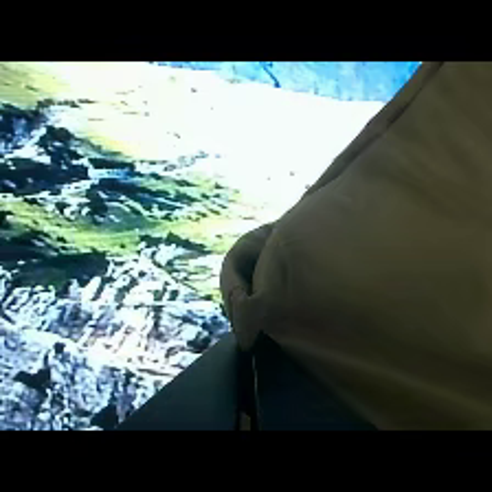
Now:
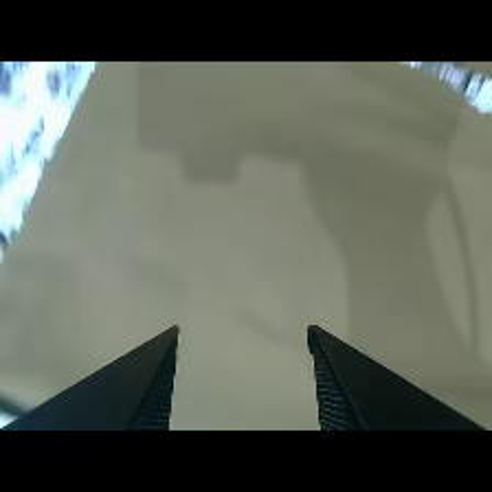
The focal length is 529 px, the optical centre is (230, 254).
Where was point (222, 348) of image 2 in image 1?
out of view
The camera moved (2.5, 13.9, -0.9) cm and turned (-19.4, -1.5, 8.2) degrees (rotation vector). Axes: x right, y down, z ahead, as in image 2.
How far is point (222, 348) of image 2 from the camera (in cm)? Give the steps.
Same point in image 1: out of view, so can't triangulate
Estimated depth ≈ 28.1 cm
